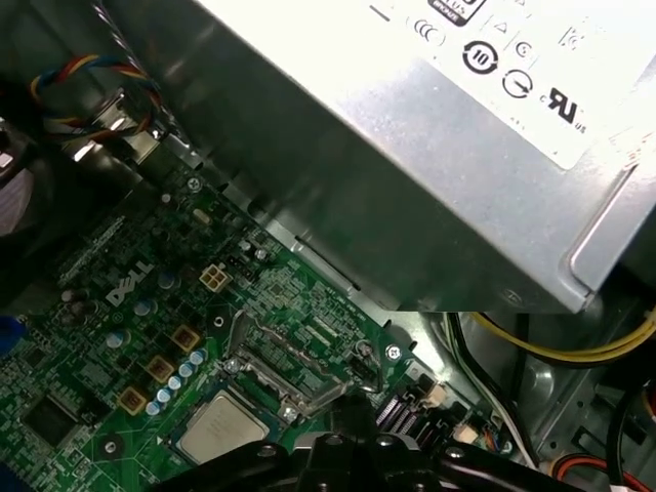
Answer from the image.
| distant one of the surface at [81, 296], the surface at [545, 247] | surface at [81, 296] |
| depth reading for the surface at [58, 154] (m) | 0.124 |
| nearer item, the surface at [136, 344] vs the surface at [544, 44] | surface at [544, 44] |
| lens-to-surface at [8, 151] distance (m) | 0.137 |
| depth at the surface at [597, 355] (m) | 0.152 |
| the surface at [597, 355] distance from the surface at [81, 296] (m) | 0.228 |
| straight-line distance the surface at [545, 247] to the surface at [544, 44] (m) | 0.039 |
